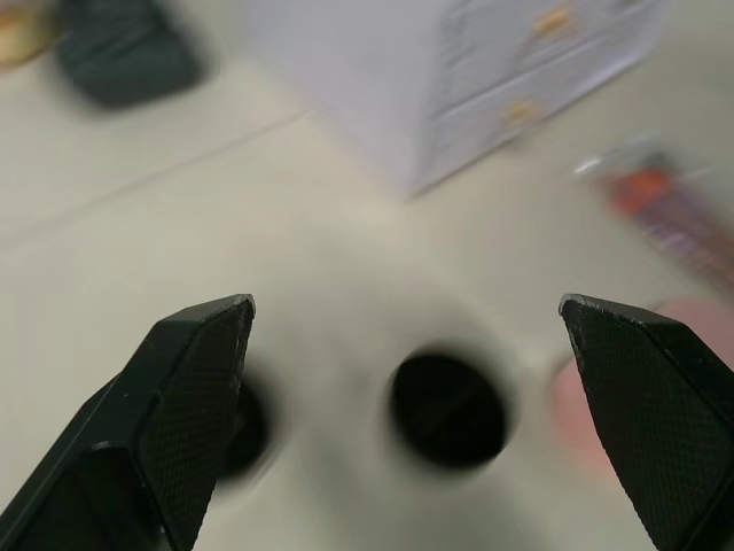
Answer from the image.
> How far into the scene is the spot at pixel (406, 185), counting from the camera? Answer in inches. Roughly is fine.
11 inches
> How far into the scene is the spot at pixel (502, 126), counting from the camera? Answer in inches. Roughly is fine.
12 inches
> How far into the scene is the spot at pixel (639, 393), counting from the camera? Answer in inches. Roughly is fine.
3 inches
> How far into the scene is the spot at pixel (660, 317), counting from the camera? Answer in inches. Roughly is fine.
3 inches
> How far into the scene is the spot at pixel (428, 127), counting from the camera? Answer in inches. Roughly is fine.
9 inches
